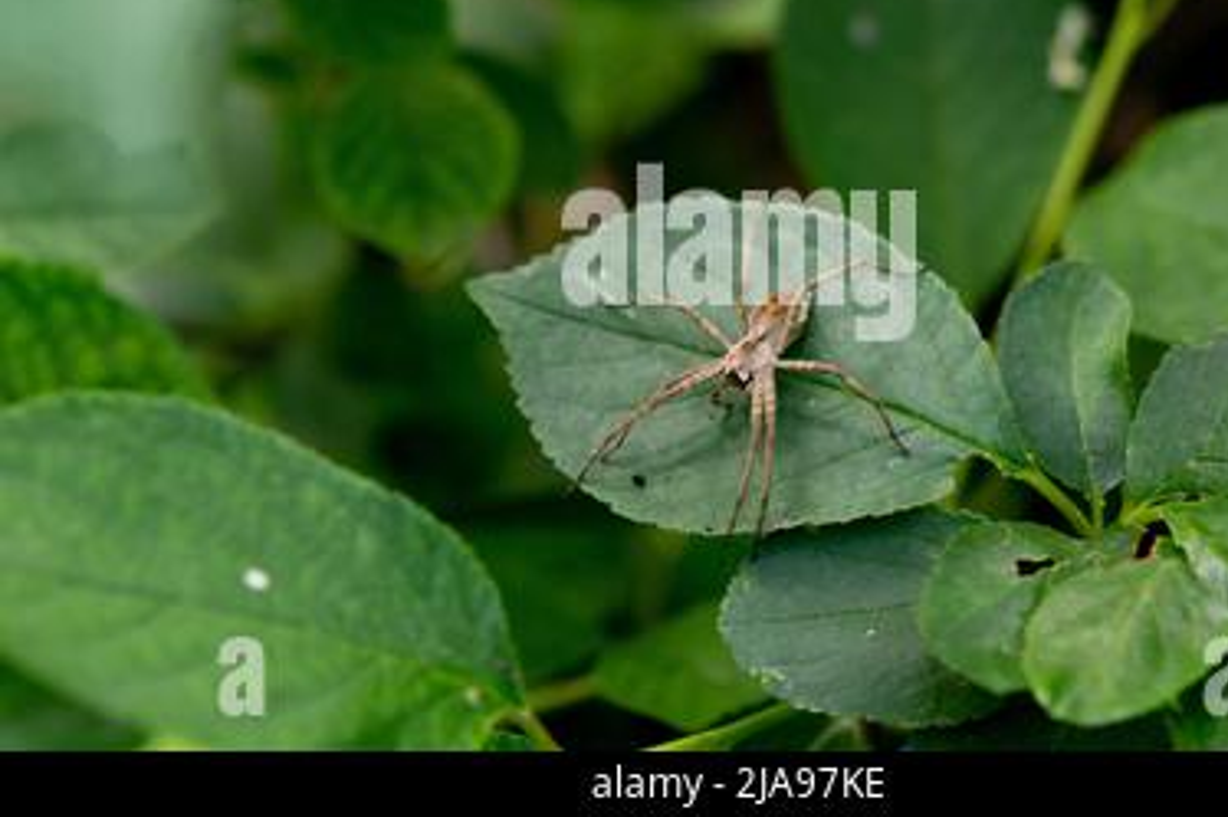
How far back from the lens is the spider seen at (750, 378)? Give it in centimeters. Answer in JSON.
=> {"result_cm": 25.7}
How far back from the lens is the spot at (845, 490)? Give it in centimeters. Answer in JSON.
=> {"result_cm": 25.1}
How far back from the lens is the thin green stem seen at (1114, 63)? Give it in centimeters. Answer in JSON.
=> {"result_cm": 34.1}
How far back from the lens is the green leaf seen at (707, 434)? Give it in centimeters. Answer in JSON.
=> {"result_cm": 25.8}
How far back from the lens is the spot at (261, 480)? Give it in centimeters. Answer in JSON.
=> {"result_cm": 24.6}
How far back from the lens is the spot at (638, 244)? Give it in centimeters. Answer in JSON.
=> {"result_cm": 26.2}
